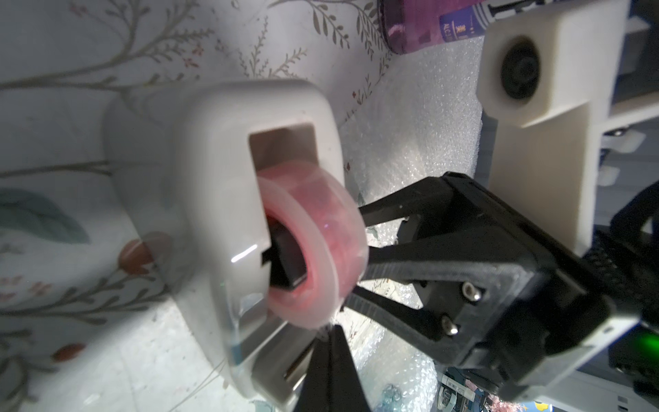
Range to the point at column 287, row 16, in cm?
11.0 cm.
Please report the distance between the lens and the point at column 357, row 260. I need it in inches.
2.6 in.
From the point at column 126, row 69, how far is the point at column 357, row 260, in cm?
8.8 cm.
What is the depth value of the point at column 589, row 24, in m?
0.064 m.
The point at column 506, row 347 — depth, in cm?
9.4 cm.
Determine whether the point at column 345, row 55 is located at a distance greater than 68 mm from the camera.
Yes.
